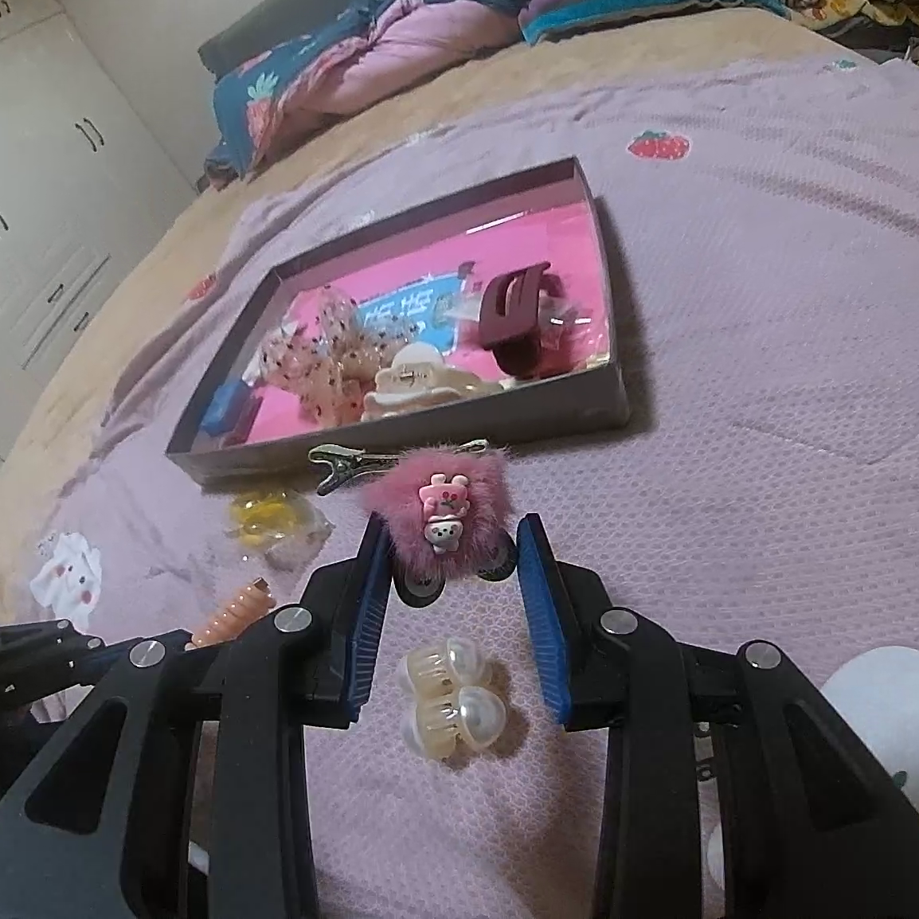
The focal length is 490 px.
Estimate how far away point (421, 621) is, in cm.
19.4
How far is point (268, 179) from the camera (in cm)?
108.8
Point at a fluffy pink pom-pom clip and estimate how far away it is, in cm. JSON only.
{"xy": [443, 503], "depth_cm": 11.3}
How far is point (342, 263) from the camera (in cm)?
43.4
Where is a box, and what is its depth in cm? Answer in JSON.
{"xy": [429, 263], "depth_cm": 38.3}
